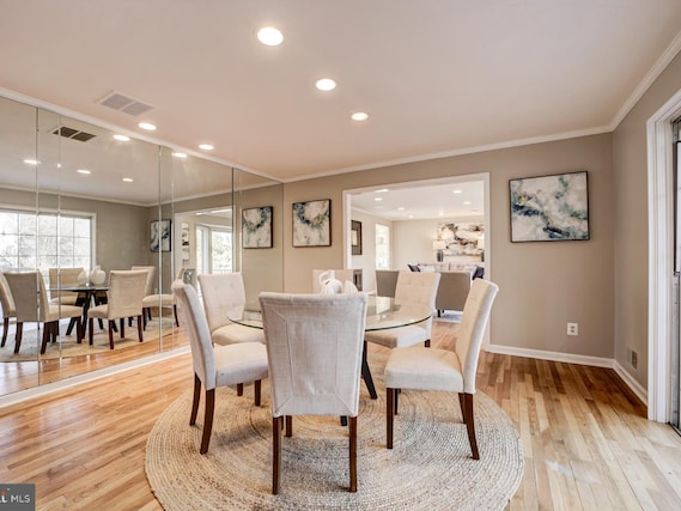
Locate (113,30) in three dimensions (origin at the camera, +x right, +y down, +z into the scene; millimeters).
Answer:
(-1245, -1230, 1827)

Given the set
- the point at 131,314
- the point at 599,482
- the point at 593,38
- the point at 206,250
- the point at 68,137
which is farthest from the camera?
the point at 206,250

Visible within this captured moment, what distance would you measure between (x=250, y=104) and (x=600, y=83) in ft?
8.62

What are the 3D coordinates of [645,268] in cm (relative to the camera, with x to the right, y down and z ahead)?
(222, 10, 250)

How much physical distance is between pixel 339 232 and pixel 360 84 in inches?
104

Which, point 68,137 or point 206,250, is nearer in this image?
point 68,137

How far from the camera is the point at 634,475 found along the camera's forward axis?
1716mm

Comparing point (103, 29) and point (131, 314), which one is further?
point (131, 314)

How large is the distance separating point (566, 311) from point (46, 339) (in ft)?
16.3

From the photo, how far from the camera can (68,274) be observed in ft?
10.4

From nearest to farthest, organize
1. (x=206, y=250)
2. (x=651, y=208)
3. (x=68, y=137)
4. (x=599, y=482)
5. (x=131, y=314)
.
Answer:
(x=599, y=482), (x=651, y=208), (x=68, y=137), (x=131, y=314), (x=206, y=250)

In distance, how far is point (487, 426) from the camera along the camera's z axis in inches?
86.0

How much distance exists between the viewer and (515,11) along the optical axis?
1729 mm

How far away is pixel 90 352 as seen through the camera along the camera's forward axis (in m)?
3.35

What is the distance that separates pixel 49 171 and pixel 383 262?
9129 mm

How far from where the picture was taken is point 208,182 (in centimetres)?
440

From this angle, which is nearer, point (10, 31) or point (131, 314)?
point (10, 31)

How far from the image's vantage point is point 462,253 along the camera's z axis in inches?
419

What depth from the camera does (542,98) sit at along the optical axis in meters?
2.71

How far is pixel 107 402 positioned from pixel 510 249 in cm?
405

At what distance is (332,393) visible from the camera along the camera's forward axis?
1.57 m

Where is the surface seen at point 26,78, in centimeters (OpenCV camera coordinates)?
(-216, -122, 229)

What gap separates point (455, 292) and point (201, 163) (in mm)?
4162
